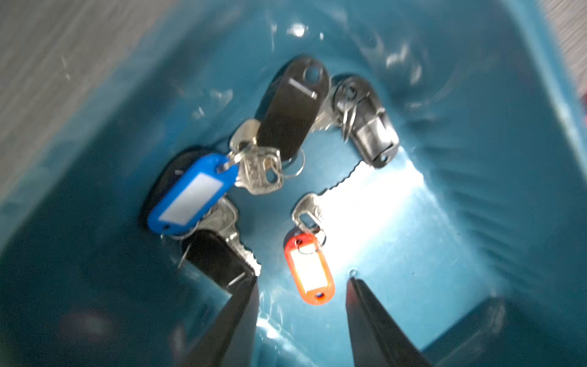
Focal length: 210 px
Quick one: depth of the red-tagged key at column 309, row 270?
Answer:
12.0 centimeters
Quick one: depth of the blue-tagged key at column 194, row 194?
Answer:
9.4 centimeters
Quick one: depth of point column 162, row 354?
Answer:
8.7 centimeters
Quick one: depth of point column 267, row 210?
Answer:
11.2 centimeters
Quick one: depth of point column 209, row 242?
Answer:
11.0 centimeters
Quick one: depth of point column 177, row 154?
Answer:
9.3 centimeters
